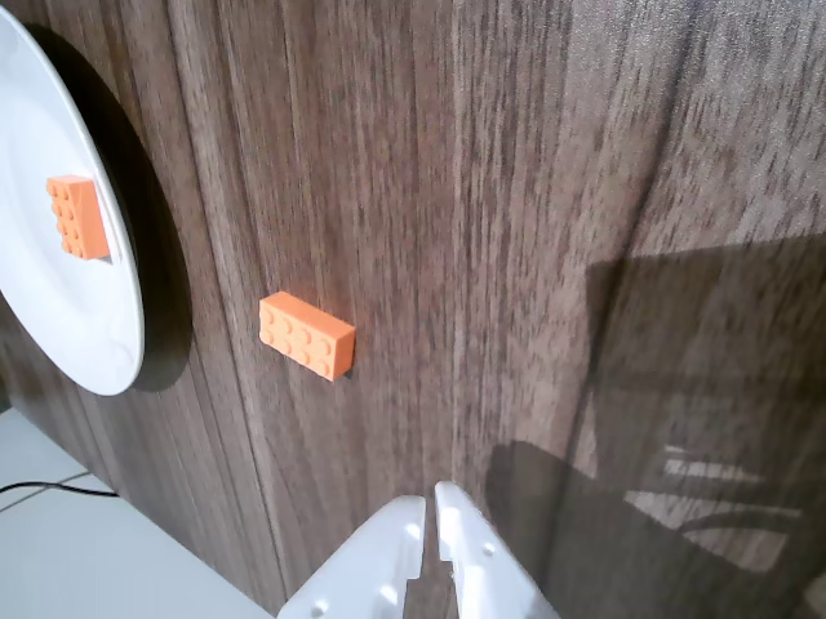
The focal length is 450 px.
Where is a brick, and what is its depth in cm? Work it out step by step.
Location: (76, 216)
Edge pixels: (68, 177), (86, 258)
Size in pixels = √((86 - 68)² + (258 - 177)²) = 83 px
True size ≈ 3.5 cm
Depth = focal length · true size / size in pixels = 450 · 3.5 / 83 = 19.0 cm
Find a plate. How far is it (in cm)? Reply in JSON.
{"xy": [76, 323], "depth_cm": 27.2}
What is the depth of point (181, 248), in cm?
19.6
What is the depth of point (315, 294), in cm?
15.8
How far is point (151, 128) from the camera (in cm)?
17.6
